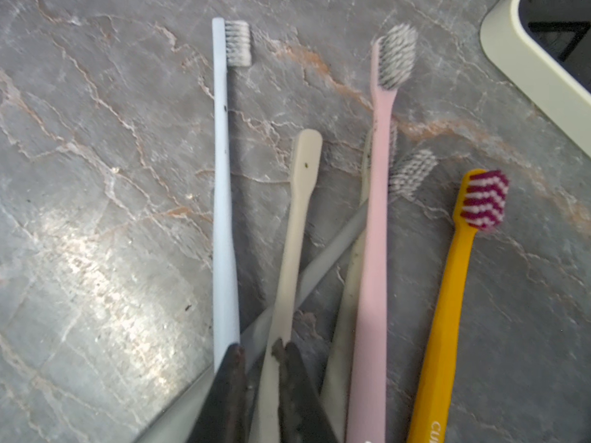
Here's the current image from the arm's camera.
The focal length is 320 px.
How far the fingers are from the light-blue toothbrush at (229, 31) (inches)? Just the number.
5.1
